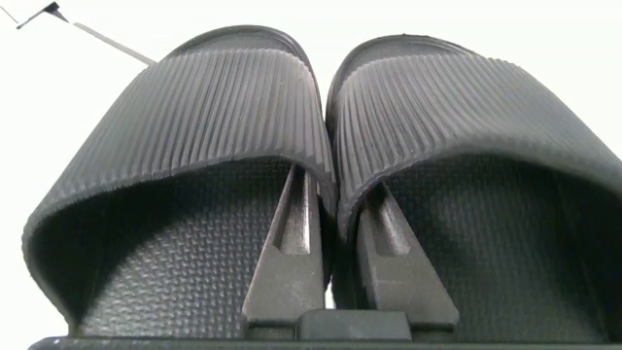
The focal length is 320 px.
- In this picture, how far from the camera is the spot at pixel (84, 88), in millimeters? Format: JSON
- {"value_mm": 1547}
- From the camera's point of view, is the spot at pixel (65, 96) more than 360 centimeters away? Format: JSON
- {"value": false}
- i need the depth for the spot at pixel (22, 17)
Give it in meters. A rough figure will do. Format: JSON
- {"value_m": 1.76}
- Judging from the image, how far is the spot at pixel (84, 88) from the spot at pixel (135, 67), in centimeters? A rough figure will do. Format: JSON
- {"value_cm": 27}
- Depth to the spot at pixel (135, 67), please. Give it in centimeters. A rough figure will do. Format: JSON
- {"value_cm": 155}
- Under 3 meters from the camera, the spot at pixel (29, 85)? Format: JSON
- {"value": true}
